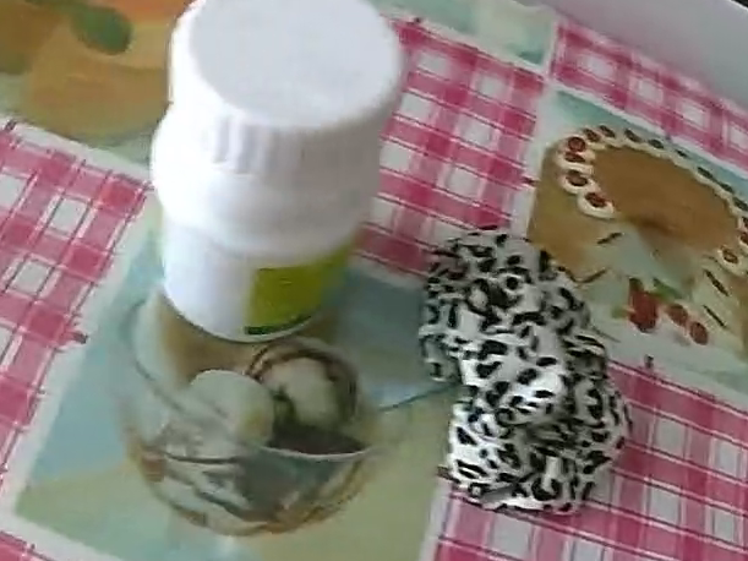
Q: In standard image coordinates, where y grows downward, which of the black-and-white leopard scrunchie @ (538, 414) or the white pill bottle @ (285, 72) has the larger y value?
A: The black-and-white leopard scrunchie
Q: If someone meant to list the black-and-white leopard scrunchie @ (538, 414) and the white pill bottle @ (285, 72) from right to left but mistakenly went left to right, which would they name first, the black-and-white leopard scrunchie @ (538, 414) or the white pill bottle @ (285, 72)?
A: The white pill bottle
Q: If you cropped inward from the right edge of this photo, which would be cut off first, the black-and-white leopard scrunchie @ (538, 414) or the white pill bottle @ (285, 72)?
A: The black-and-white leopard scrunchie
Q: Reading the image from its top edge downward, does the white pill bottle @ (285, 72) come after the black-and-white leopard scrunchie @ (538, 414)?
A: No
